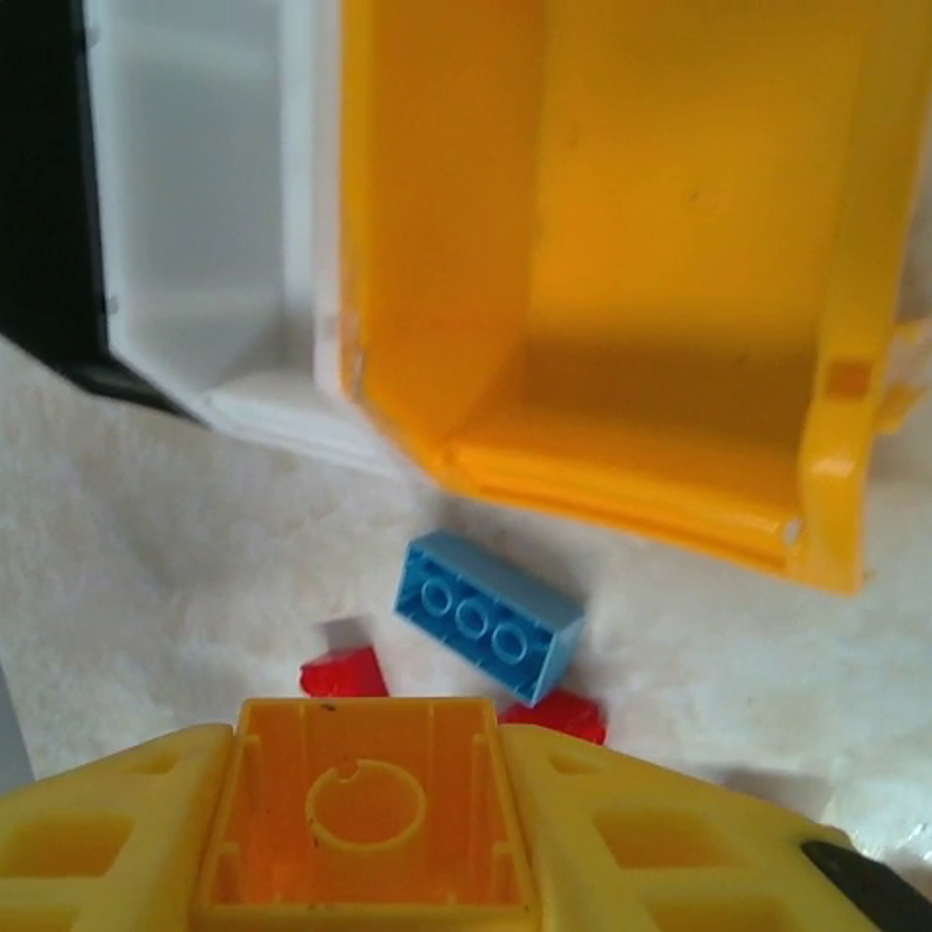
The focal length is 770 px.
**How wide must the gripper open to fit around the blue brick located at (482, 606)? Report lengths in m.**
Maybe 0.036 m.

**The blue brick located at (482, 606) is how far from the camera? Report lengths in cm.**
Close to 26.2 cm.

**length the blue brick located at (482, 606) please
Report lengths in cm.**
Probably 6.6 cm.

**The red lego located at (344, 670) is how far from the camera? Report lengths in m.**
About 0.326 m from the camera.

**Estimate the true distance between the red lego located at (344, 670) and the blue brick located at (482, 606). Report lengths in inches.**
3.5 in or so.

